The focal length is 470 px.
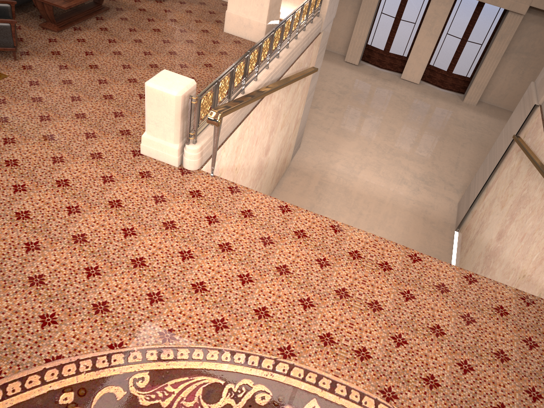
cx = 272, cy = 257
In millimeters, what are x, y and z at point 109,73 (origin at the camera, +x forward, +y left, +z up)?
(6059, 2108, 2384)

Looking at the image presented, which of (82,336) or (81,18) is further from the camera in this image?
(81,18)

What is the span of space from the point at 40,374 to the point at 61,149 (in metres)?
2.60

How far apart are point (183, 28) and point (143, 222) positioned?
4.61 m

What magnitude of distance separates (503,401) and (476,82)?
1325 cm

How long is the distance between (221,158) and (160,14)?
12.3 ft

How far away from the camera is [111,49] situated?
6.54 metres

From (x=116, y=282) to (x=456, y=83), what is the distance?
47.5ft

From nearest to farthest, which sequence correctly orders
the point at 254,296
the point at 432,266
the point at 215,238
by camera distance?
the point at 254,296 → the point at 215,238 → the point at 432,266

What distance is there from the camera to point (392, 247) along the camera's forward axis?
470cm

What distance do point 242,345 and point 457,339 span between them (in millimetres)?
1869

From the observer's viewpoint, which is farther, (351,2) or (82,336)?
(351,2)

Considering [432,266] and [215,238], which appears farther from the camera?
[432,266]

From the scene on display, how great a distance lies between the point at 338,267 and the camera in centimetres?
436

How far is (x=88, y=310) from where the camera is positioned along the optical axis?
3550 mm

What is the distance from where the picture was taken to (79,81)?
5.80 meters

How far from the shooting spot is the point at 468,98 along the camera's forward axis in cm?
1469

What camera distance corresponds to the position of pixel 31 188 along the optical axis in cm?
435

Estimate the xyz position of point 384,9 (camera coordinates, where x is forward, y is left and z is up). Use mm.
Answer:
(14328, -3456, 7589)

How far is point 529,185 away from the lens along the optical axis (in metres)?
6.98

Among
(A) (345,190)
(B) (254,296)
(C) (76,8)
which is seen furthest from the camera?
(A) (345,190)

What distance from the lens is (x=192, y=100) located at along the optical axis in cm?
450

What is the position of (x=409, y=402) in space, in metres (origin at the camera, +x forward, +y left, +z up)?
(3.51, -1.03, -1.08)
